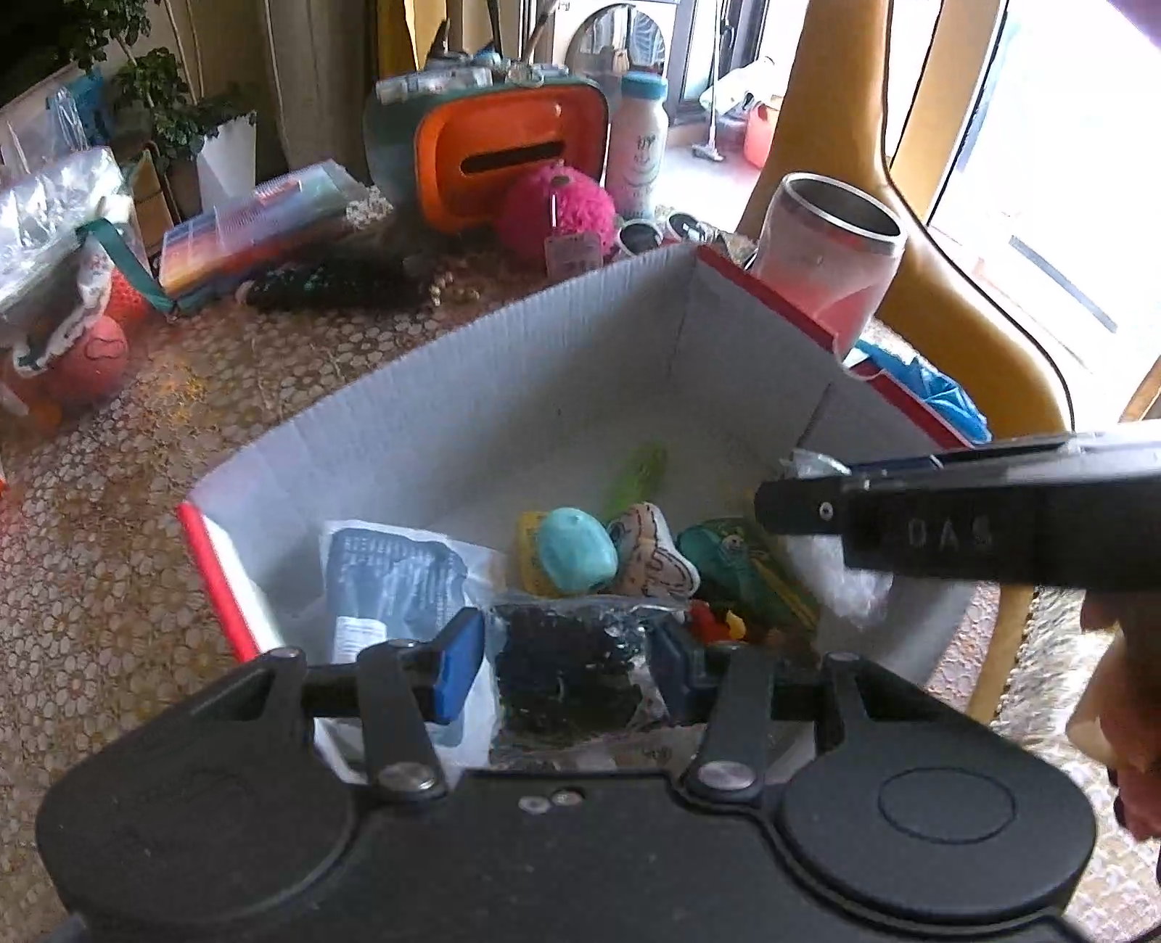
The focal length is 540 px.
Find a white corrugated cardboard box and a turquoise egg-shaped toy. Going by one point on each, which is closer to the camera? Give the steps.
White corrugated cardboard box: pixel (522, 410), depth ≈ 27.4 cm
Turquoise egg-shaped toy: pixel (574, 545), depth ≈ 22.1 cm
Comparison: 22.1 < 27.4
Answer: turquoise egg-shaped toy
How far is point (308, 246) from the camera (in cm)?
41.6
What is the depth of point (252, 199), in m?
0.41
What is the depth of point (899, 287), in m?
0.61
